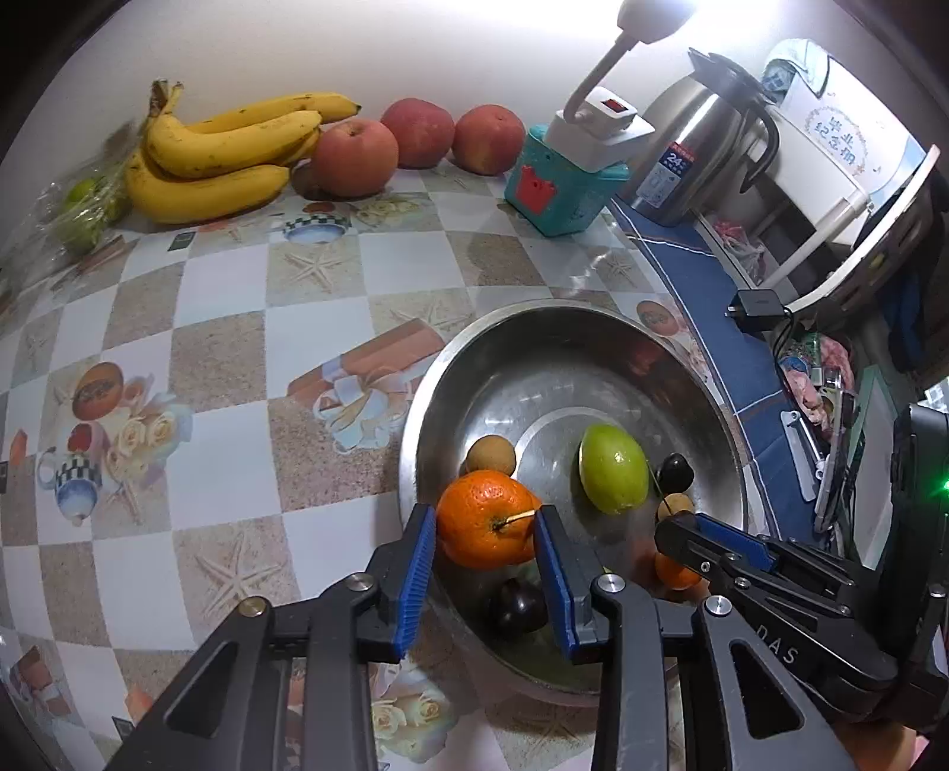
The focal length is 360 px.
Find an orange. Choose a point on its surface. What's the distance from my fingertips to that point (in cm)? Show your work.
Where the fingertips would meet: pixel (480, 512), depth ~ 13.1 cm
Orange: pixel (473, 509), depth ~ 11.9 cm
Ahead = object depth - fingertip depth = 11.9 - 13.1 = -1.2 cm
Right of the fingertips ~ -0.2 cm
Down from the fingertips ~ -0.4 cm
Distance = sqrt(ahead**2 + right**2 + down**2) = sqrt((-1.2)**2 + (-0.2)**2 + (-0.4)**2) = 1.3 cm
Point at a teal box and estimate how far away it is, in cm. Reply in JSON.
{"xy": [551, 191], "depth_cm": 25.5}
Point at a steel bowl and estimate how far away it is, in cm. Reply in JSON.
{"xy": [538, 370], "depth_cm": 22.7}
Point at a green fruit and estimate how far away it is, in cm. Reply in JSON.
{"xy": [614, 467], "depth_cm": 18.1}
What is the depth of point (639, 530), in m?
0.209
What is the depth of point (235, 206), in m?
0.200
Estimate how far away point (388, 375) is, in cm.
19.9
